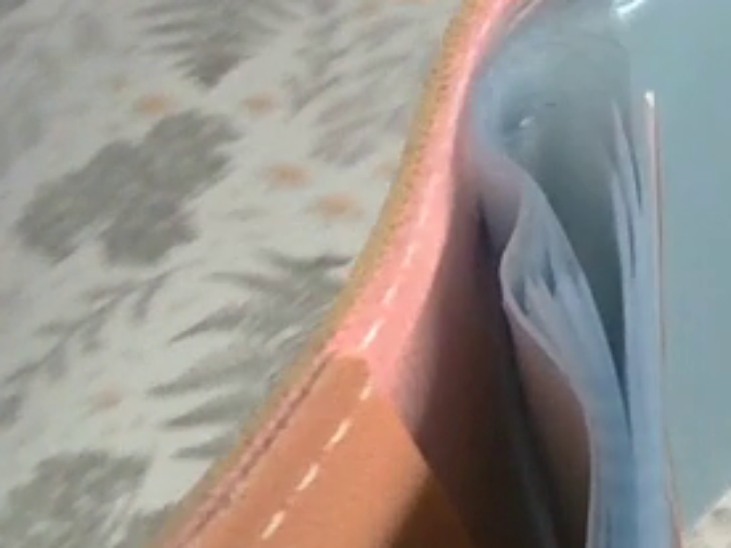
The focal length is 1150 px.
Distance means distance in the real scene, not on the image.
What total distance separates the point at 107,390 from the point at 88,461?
3.8 centimetres

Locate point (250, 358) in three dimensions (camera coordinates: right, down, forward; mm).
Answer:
(-51, 40, 569)

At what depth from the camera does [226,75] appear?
70.6 centimetres

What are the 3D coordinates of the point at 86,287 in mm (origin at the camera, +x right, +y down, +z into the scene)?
(-132, 7, 603)

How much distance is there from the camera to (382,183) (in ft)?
2.106

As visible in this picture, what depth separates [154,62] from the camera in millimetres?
717

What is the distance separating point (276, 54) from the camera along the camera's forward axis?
718 mm

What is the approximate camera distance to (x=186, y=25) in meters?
0.739

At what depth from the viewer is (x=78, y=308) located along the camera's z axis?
0.595m

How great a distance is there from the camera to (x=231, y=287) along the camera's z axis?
1.967ft

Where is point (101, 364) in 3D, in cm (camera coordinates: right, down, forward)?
(-11.8, 4.2, 57.2)

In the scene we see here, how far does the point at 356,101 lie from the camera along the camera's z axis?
69.0 centimetres

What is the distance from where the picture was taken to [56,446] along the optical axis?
1.784 ft
